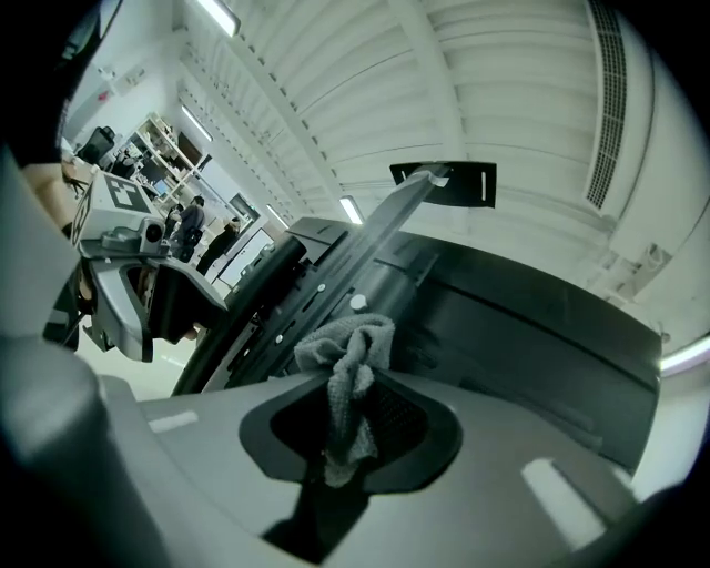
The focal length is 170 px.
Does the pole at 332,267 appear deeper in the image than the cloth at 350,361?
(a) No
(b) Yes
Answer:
(b) Yes
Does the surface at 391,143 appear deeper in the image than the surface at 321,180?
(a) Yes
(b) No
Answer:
(b) No
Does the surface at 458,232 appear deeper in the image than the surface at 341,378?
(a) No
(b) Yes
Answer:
(b) Yes
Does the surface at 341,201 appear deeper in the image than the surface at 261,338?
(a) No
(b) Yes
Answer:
(b) Yes
